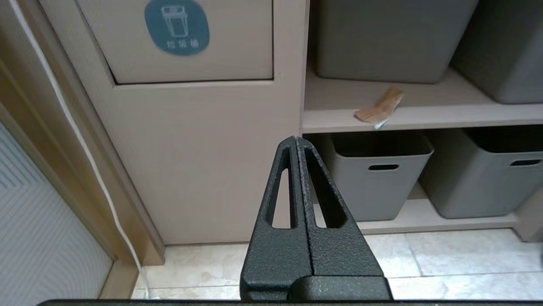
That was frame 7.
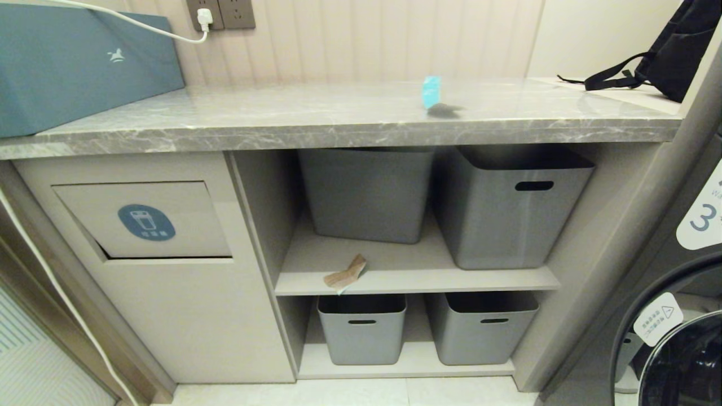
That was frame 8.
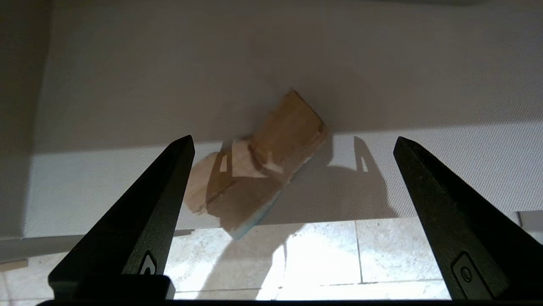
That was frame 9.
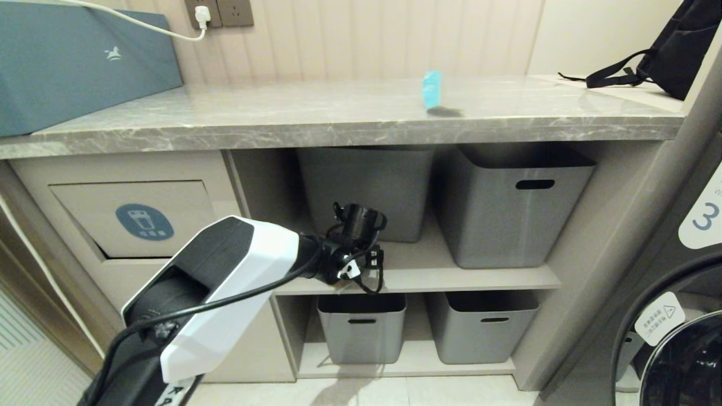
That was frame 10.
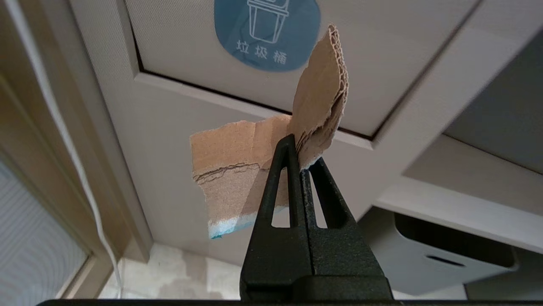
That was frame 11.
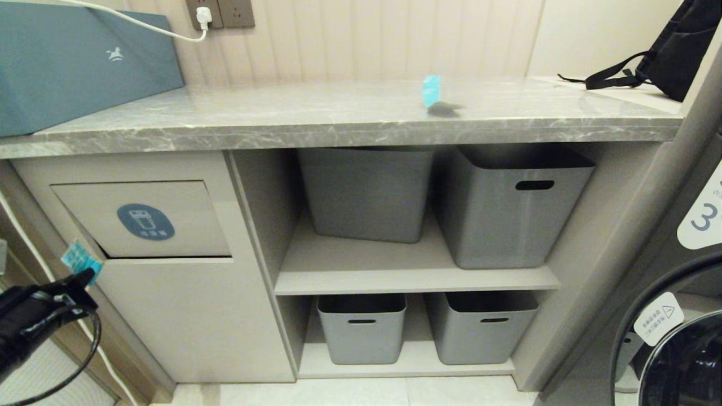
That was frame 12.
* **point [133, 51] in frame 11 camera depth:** 30.2 cm
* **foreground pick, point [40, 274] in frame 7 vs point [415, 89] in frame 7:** Point [40, 274] in frame 7
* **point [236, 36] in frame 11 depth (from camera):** 26.1 cm
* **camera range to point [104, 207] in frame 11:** 53.6 cm
